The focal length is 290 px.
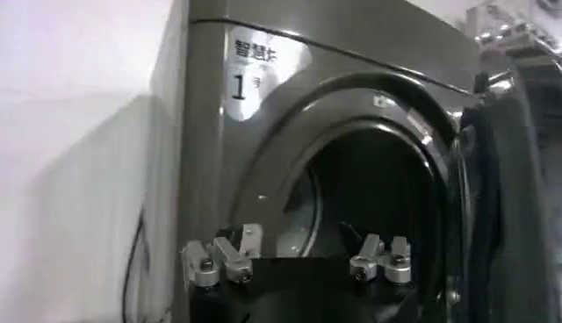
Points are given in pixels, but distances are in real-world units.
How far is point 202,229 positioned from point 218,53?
0.727 feet

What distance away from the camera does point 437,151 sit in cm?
57.8

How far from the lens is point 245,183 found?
1.234 feet

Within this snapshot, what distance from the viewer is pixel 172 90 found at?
407mm

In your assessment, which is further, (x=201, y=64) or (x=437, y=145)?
(x=437, y=145)

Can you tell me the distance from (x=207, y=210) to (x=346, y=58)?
0.309 m

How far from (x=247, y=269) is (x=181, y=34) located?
1.177 ft

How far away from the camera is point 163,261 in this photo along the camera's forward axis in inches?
14.93

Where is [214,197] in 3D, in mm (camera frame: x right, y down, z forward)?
(-83, 40, 359)

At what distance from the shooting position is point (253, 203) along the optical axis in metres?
0.382

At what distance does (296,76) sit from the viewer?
409mm

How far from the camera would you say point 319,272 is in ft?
0.488

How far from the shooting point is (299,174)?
1.381ft

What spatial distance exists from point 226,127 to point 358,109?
0.225 meters

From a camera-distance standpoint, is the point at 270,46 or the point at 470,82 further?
the point at 470,82

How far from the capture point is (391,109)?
51.7 cm

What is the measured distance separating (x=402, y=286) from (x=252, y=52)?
336 mm

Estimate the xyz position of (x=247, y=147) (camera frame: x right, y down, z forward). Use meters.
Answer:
(-0.045, -0.022, 0.376)

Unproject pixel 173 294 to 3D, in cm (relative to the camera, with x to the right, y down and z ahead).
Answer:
(-13.1, 15.6, 34.8)

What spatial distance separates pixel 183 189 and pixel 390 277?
0.925 ft
